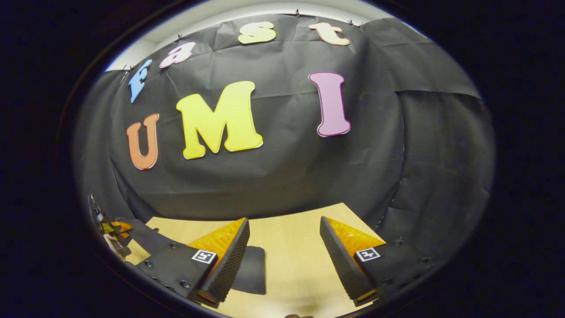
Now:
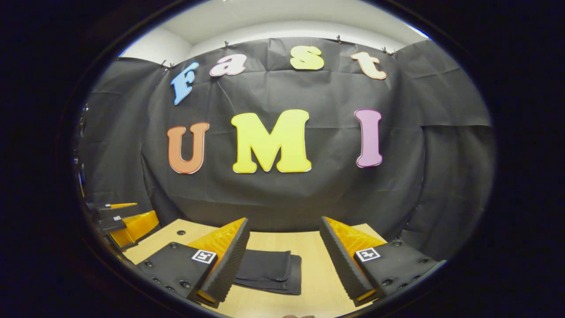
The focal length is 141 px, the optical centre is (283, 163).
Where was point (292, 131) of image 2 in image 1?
[237, 105]
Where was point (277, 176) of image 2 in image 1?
[228, 156]
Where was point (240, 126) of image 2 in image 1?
[184, 110]
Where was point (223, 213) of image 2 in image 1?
[187, 205]
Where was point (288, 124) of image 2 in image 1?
[231, 98]
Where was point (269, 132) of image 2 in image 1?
[213, 110]
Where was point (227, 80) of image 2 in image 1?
[174, 68]
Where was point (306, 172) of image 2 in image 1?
[258, 148]
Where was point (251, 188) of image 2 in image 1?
[205, 174]
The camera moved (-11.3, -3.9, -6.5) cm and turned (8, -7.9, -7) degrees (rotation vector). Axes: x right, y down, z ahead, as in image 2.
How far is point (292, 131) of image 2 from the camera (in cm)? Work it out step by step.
In image 1: (237, 105)
Lens distortion: too large to triangulate
Depth ≈ 56.7 cm
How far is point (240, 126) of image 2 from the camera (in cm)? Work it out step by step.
In image 1: (184, 110)
Lens distortion: too large to triangulate
Depth ≈ 56.9 cm
